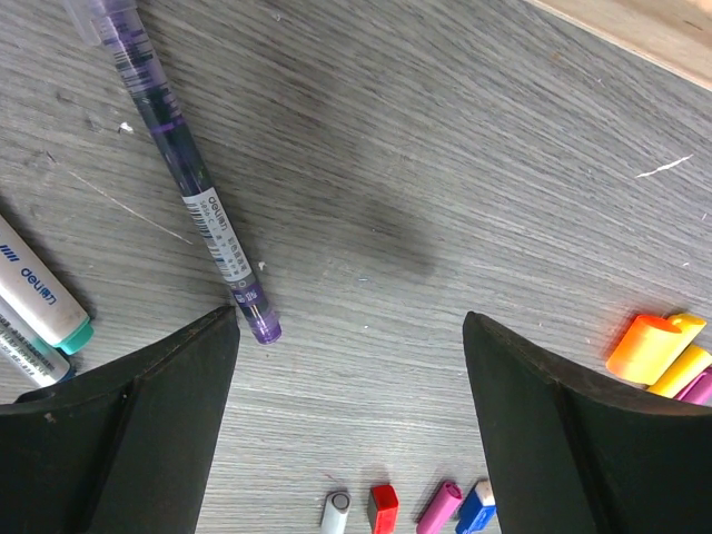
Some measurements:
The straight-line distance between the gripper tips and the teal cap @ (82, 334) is 83 millimeters.
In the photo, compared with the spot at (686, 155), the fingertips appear lower.
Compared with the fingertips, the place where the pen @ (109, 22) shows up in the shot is higher.
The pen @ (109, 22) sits 104 millimeters from the gripper's fingertips.
